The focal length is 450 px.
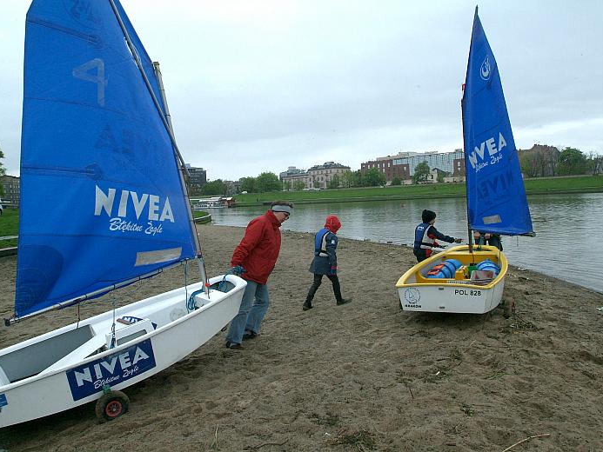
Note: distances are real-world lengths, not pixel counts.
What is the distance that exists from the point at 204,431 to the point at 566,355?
406 centimetres

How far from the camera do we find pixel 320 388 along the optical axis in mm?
4454

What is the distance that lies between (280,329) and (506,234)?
176 inches

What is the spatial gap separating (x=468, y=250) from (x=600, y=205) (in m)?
30.7

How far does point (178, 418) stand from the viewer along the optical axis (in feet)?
13.2

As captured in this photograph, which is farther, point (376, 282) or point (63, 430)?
point (376, 282)

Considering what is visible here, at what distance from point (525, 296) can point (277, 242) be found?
5.13 meters

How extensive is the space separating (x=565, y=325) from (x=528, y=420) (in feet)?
10.8

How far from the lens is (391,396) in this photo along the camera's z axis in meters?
4.21

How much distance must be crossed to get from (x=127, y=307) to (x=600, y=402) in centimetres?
517

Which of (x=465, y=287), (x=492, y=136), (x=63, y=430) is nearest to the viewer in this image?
(x=63, y=430)

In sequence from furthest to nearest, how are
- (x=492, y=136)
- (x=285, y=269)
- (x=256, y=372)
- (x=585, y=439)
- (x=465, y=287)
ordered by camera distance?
(x=285, y=269) > (x=492, y=136) > (x=465, y=287) > (x=256, y=372) > (x=585, y=439)

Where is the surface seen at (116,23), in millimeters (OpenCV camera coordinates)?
(-1841, -2019, 4509)

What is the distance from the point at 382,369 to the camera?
487 cm

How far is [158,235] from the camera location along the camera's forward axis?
4839 millimetres

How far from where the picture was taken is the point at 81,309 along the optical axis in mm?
8342

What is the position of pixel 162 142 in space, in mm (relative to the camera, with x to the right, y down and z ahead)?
(-1509, -910, 4914)

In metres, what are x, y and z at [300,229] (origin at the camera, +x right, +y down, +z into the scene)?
(-0.05, 0.26, 29.47)

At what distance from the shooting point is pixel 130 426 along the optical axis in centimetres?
394

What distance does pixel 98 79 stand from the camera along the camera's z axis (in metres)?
4.35

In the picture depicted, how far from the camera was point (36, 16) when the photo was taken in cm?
392
